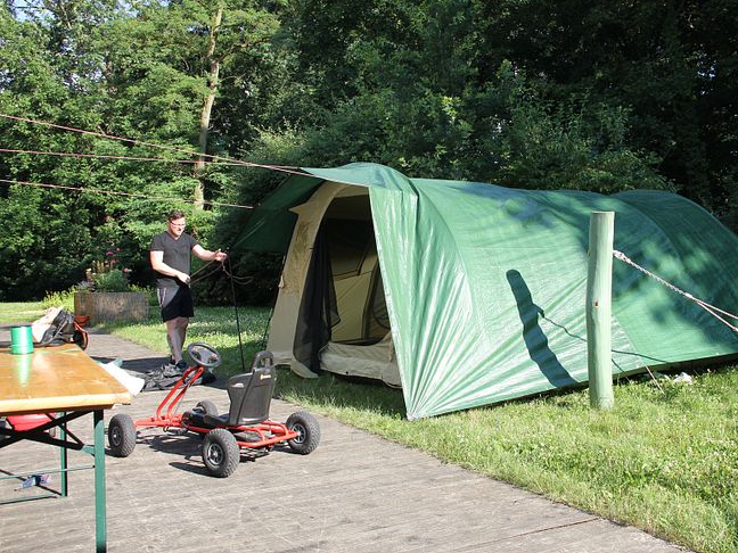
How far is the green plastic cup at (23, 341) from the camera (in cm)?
409.8
